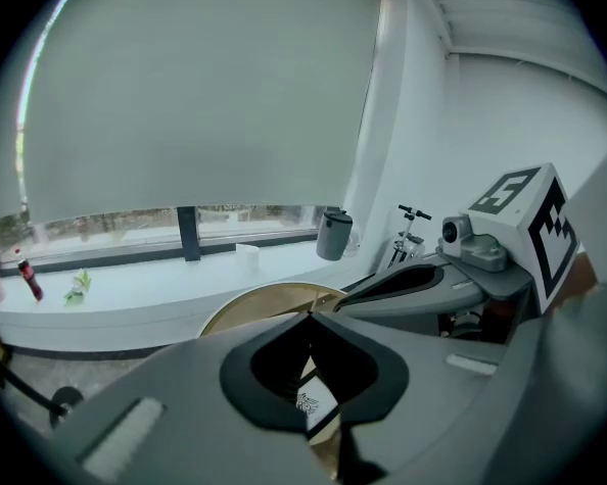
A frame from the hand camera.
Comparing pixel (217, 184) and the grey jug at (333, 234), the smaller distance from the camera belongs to pixel (217, 184).
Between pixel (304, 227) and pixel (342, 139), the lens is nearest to pixel (342, 139).
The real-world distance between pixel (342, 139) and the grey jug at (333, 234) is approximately 0.60 metres.
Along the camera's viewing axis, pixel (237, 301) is 0.50 metres out.
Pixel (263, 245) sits 0.99 metres from the camera.
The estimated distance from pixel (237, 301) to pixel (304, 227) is 0.86 metres.
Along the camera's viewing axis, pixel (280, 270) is 0.82 metres out.
